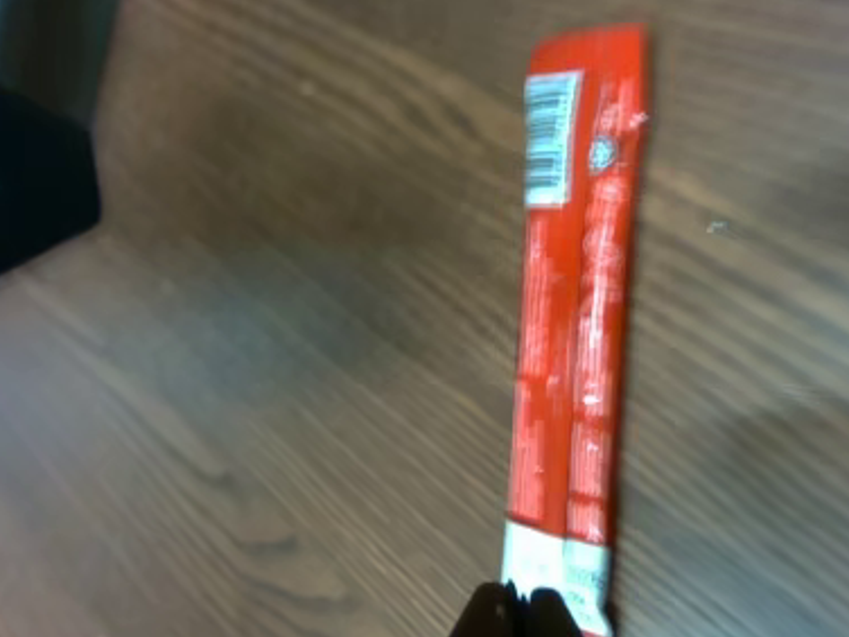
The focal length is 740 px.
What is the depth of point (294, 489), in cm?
25.5
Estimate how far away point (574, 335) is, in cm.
18.4
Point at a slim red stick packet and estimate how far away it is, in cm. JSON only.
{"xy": [588, 64], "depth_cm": 18.1}
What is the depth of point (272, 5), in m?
0.25
